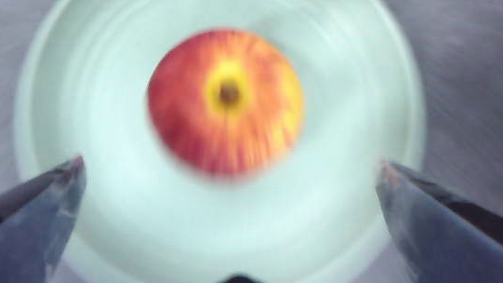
Depth-wise, along the approach, the apple @ [226, 101] lies in front of the fingers by 4 cm.
Aligning the TCP with the plate @ [114, 32] requires a shift to the left.
In the wrist camera frame, the gripper points at the plate @ [114, 32] by going up.
The axial distance from the jaws to the plate @ [114, 32] is 12 cm.
